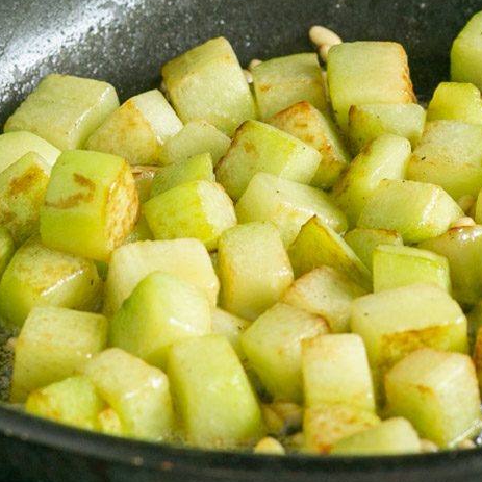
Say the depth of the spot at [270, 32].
0.647 meters.
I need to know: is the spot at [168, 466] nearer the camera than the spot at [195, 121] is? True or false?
True.
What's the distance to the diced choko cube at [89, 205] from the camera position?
0.545 meters.
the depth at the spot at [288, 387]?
0.520 meters.
